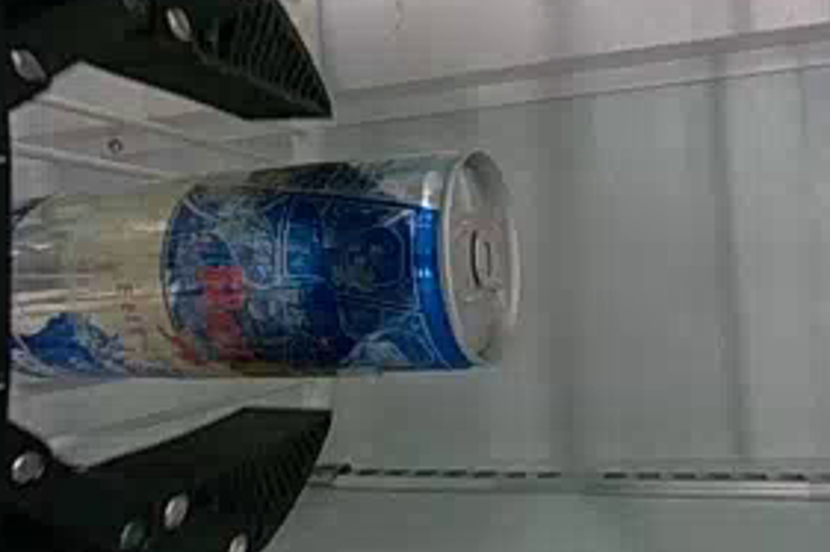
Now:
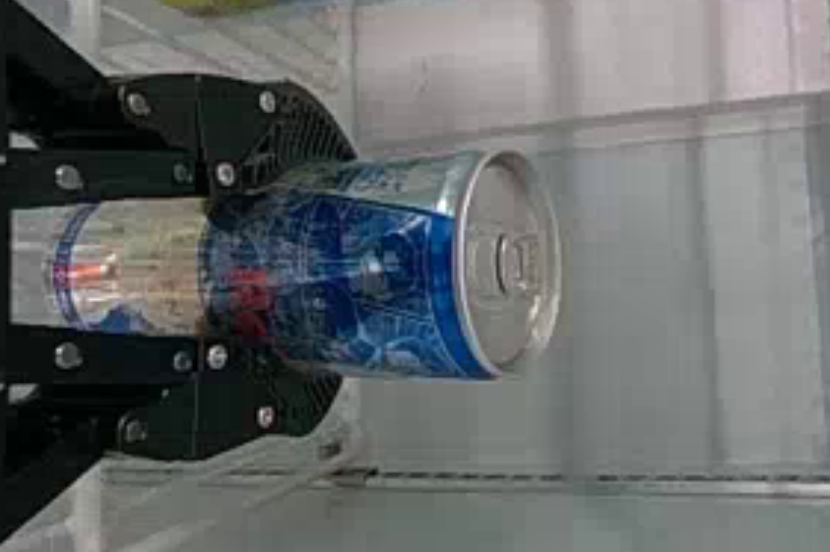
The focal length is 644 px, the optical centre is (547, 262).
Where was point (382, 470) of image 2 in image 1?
[355, 467]
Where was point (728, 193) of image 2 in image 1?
[754, 141]
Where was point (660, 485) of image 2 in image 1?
[676, 487]
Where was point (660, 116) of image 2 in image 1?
[674, 52]
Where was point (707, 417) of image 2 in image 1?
[730, 405]
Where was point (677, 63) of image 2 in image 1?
out of view
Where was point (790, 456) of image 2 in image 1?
out of view
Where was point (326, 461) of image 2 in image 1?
hidden
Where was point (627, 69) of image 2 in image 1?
out of view
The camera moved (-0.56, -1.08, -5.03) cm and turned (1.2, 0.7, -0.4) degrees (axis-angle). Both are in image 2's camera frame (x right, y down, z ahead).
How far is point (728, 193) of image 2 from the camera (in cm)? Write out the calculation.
Match in image 1: (754, 141)
Lens distortion: small
With the camera's turn undone = (754, 141) rotated by (-1.2, -0.7, 0.4) degrees = (745, 157)
Shift in y = 157 − 193 = -36 px
Pixels from centre = 157 − 262 = -105 px
Depth = (focal length × move down − pixels from centre × move ahead) ÷ shift = (644 × (-1.08) − (-105) × (-5.03)) ÷ (-36) = (-695.52 − 528.15) ÷ (-36) = -1223.67 ÷ (-36) = 34.0 cm
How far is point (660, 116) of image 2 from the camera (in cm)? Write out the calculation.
Match in image 1: (674, 52)
Lens distortion: small
With the camera's turn undone = (674, 52) rotated by (-1.2, -0.7, 0.4) degrees = (666, 68)
Shift in y = 68 − 116 = -48 px
Pixels from centre = 68 − 262 = -194 px
Depth = (focal length × move down − pixels from centre × move ahead) ÷ shift = (644 × (-1.08) − (-194) × (-5.03)) ÷ (-48) = (-695.52 − 975.82) ÷ (-48) = -1671.34 ÷ (-48) = 34.8 cm
